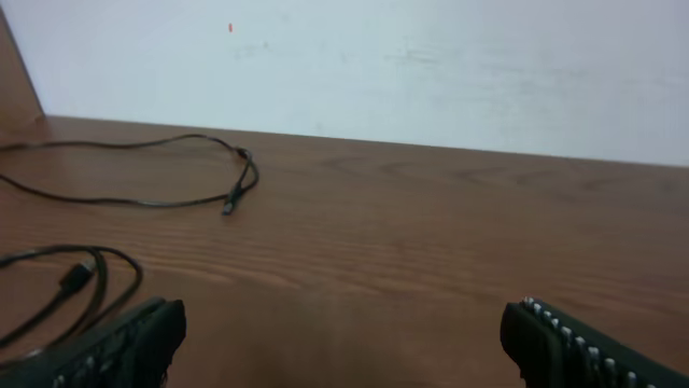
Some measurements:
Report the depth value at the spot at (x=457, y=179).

Around 516 mm.

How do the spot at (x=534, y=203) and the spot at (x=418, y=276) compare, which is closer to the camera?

The spot at (x=418, y=276).

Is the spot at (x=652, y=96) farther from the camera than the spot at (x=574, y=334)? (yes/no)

Yes.

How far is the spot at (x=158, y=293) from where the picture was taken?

Around 301 mm.

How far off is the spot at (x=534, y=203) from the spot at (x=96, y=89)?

Around 725 mm.

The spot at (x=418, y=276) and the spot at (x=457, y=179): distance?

Around 223 mm.

